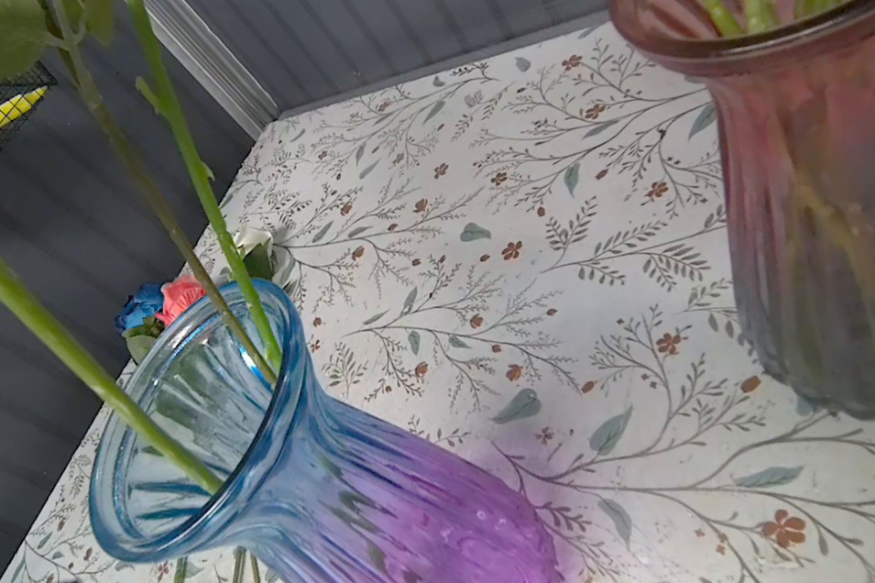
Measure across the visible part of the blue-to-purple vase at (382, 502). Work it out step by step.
Real size ≈ 22.1 cm
Edges: (136, 396), (561, 580)
Size in pixels = sqrt((561 - 136)^2 + (580 - 396)^2) = 463 px
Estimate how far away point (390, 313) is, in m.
0.522
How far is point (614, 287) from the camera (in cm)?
40.1
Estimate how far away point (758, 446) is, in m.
0.300
